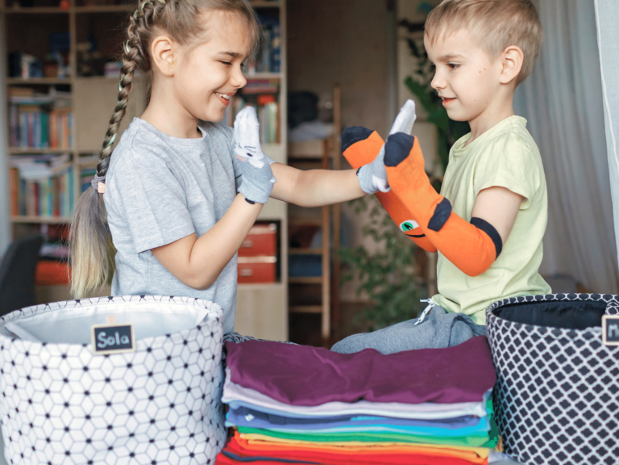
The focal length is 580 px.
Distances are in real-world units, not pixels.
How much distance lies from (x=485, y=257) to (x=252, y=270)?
2.77 metres

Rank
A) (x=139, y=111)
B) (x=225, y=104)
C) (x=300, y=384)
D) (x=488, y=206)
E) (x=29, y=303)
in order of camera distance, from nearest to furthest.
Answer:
(x=300, y=384) → (x=488, y=206) → (x=225, y=104) → (x=139, y=111) → (x=29, y=303)

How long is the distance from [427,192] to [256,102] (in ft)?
9.40

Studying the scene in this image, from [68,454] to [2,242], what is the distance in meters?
3.48

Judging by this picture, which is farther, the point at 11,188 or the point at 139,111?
the point at 11,188

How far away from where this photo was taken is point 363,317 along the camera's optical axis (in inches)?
157

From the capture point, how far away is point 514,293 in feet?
2.88

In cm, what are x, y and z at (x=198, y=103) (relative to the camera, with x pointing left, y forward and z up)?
(18, 95, 21)

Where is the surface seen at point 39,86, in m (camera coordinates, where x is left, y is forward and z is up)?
(1.72, 3.81, 0.93)

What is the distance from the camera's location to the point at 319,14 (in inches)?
181

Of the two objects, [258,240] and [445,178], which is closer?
[445,178]

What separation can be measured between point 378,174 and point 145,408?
412 millimetres

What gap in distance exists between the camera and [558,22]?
182 centimetres

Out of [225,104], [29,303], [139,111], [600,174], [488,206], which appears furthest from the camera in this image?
[29,303]

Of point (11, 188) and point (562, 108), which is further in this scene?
point (11, 188)

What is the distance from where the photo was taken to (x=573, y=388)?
2.06 ft

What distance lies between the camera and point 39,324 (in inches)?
31.1

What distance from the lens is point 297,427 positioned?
66 centimetres

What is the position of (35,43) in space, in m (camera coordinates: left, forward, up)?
(1.80, 3.93, 1.24)

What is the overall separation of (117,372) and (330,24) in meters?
4.38

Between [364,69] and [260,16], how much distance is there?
1.46 meters

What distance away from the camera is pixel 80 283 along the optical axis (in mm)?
1026

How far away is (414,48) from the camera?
9.81ft
